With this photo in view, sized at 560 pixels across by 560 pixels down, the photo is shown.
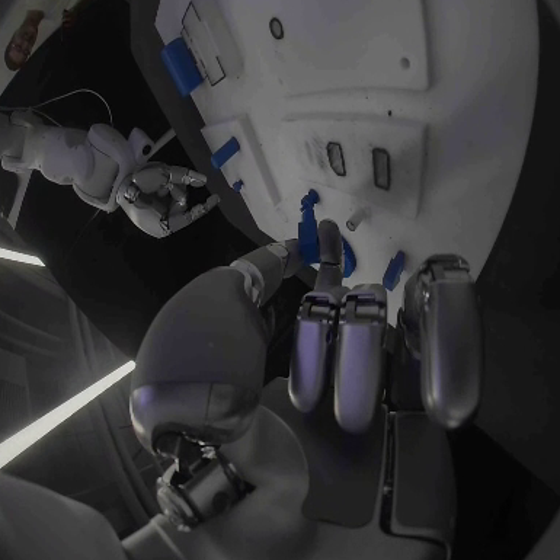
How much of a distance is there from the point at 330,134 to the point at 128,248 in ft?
3.579

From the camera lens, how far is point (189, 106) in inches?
11.78

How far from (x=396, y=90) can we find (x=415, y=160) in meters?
0.032

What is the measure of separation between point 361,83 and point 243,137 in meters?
0.159

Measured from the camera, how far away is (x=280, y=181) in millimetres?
234

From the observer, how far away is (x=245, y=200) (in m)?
0.391

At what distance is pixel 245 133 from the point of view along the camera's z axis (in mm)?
198

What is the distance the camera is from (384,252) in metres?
0.169

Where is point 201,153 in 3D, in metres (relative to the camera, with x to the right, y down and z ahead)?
(-0.198, -0.250, 0.433)

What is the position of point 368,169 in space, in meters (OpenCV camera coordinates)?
(0.059, -0.059, 0.116)

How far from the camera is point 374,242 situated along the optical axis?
171mm

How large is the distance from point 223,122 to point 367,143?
0.193 m

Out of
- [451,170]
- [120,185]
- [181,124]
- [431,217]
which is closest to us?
[451,170]

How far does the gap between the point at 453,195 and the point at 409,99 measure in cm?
5.1

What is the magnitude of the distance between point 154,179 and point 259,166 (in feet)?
0.592

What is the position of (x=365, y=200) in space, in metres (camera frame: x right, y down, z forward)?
(0.065, -0.048, 0.136)

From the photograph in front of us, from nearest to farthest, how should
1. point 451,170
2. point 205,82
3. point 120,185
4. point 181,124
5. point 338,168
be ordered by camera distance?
1. point 451,170
2. point 338,168
3. point 205,82
4. point 120,185
5. point 181,124

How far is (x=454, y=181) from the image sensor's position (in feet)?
0.257

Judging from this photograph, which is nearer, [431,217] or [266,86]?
[431,217]

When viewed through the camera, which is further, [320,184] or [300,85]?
[320,184]

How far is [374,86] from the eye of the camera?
0.076 metres

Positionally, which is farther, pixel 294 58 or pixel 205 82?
pixel 205 82

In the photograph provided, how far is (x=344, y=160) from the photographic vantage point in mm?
128
